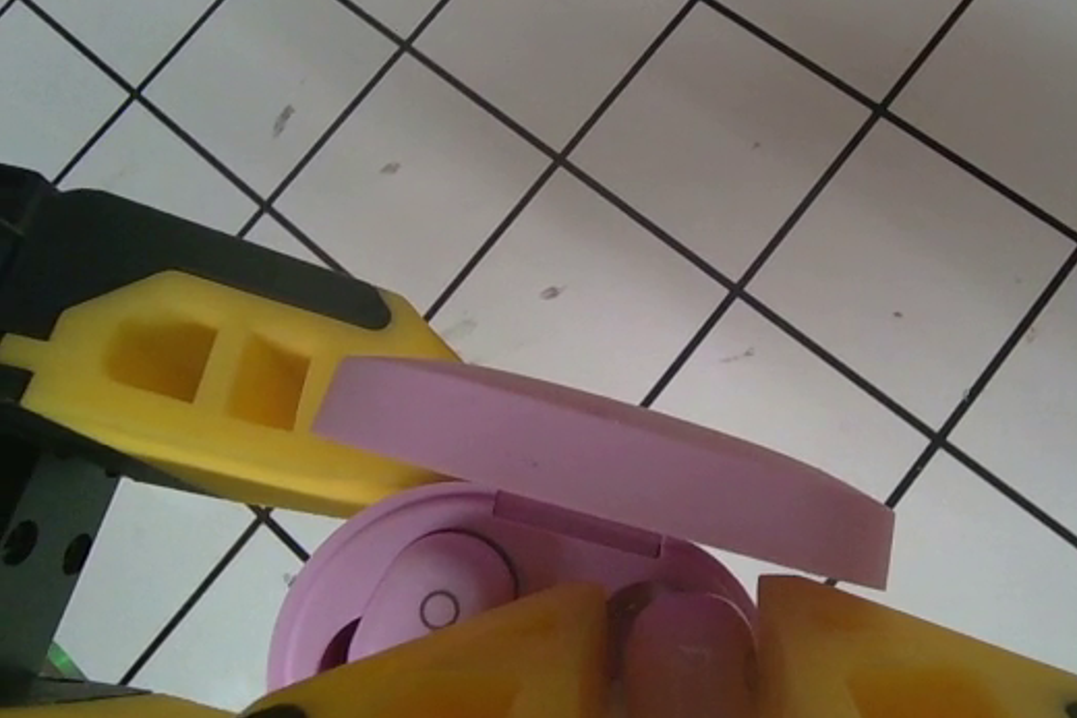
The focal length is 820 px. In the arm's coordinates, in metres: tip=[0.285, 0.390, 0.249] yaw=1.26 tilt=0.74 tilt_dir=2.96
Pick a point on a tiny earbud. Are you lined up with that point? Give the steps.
Tiny earbud: at (446, 576)
Where the gripper would land, going straight down: (678, 622)
Offset right in the picture ≈ -0.025 m
Offset up in the picture ≈ 0.006 m
Picture right, in the arm's axes = (cos(yaw), sin(yaw)) = (cos(1.26), sin(1.26)) = (0.306, 0.952)
Picture up, in the arm's axes = (-sin(yaw), cos(yaw)) = (-0.952, 0.306)
Move = offset right × picture right + offset up × picture up = -0.025 × (0.306, 0.952) + 0.006 × (-0.952, 0.306) = (-0.013, -0.022) m
Target = tip + move = (0.285, 0.390) + (-0.013, -0.022) = (0.272, 0.368) m
Length of the move = √((-0.013)² + (-0.022)²) = 0.026 m
Lined up (within 0.02 m)? 0.026 ≥ 0.02, so no
